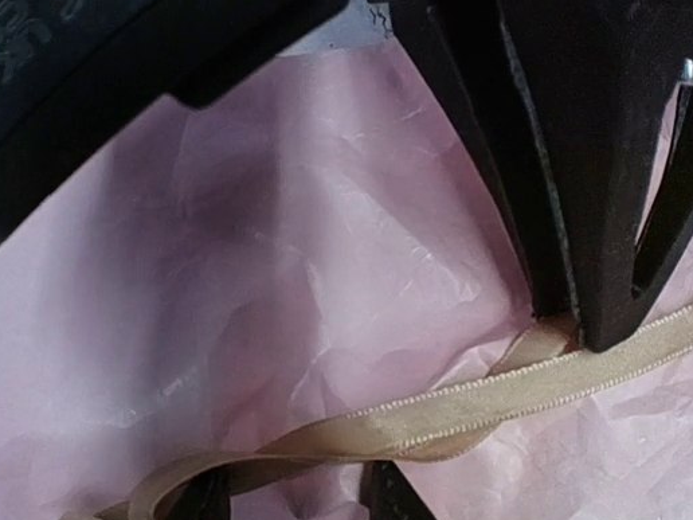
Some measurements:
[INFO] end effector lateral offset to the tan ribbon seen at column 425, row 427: 2.8 centimeters to the right
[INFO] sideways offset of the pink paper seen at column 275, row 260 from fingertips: 0.6 centimeters to the left
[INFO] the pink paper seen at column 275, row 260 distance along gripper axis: 4.6 centimeters
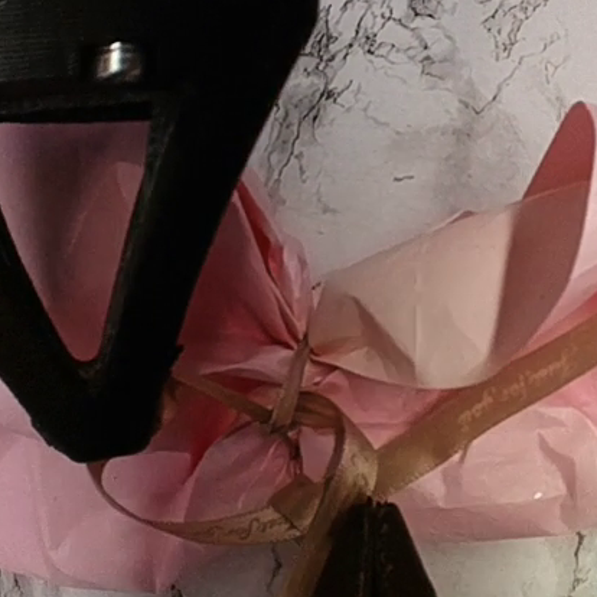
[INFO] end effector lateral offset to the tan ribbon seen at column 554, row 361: 3.4 centimeters to the right
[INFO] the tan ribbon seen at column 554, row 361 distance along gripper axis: 0.8 centimeters
